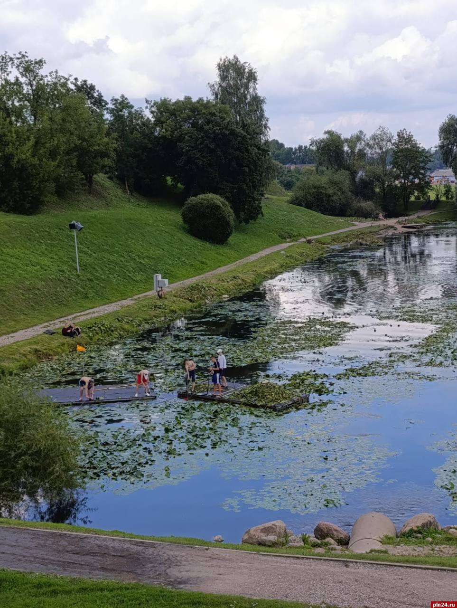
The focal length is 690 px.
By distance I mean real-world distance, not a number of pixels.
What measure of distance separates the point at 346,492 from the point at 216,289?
40.6 metres

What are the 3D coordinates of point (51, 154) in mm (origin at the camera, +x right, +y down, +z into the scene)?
(-19528, -16465, 75938)

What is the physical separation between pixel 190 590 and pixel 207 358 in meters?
25.2

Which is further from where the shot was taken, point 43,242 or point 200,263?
point 200,263

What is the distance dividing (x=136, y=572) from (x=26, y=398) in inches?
354

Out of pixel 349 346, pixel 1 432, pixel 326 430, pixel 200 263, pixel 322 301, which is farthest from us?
pixel 200 263

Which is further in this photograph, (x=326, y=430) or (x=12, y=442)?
(x=326, y=430)

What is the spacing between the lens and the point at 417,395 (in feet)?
104

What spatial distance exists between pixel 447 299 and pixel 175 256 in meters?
29.4

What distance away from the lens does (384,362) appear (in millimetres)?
37438

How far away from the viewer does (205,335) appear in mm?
46656

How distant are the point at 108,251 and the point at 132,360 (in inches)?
1124

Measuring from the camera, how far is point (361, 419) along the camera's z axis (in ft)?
95.4

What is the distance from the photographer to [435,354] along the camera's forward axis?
38.5 meters

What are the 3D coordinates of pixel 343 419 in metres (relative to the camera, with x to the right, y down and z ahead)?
(4.88, 4.87, 29.11)

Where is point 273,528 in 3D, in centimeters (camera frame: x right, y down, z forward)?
(128, 635, 1950)

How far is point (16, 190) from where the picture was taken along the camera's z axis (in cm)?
7006

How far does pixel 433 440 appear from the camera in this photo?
26.9 metres

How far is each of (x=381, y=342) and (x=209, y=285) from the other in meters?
23.9

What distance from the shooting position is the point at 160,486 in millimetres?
23656

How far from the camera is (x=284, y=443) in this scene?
26.7m

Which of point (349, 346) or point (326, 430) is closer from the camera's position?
point (326, 430)

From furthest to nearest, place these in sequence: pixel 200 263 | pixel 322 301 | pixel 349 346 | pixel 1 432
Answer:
pixel 200 263, pixel 322 301, pixel 349 346, pixel 1 432
